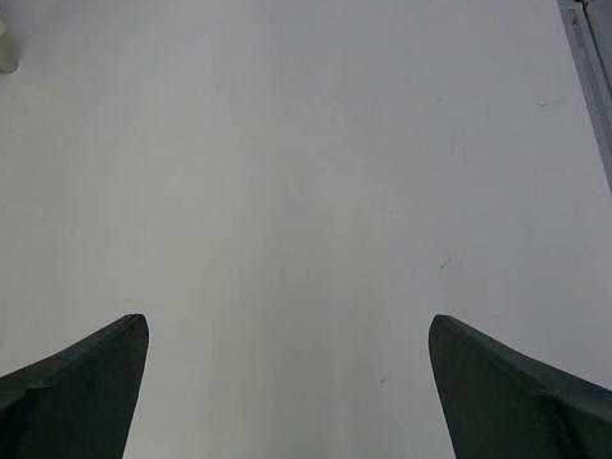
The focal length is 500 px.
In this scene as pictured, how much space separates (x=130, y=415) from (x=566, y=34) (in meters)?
0.667

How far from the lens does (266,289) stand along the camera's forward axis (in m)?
0.447

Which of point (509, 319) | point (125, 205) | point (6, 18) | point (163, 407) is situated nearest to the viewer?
point (163, 407)

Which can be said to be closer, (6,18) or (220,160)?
(220,160)

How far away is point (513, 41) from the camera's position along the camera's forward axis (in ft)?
1.954

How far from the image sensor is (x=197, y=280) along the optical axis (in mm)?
450

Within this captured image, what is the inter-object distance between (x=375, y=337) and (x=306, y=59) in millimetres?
327

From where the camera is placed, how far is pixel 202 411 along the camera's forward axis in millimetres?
397

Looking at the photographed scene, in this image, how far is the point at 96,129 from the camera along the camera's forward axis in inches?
20.69

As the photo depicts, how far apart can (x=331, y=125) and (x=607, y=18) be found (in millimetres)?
388

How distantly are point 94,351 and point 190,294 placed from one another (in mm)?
339

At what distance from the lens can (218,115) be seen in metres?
0.537

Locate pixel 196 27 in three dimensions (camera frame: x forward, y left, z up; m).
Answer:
(0.597, 0.129, 0.237)

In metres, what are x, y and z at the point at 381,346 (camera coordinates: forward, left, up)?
(0.426, -0.065, -0.101)

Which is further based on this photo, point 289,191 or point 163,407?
point 289,191

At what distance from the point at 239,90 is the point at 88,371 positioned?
483 millimetres

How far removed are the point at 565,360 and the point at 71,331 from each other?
1.409 ft

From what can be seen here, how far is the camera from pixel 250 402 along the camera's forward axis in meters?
0.402

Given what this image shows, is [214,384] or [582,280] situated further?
[582,280]

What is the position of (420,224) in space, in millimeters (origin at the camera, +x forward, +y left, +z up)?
(482, -109, 4)

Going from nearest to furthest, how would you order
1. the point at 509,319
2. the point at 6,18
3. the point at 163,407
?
the point at 163,407 → the point at 509,319 → the point at 6,18

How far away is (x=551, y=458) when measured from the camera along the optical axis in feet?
0.259

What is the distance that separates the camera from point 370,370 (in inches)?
16.40
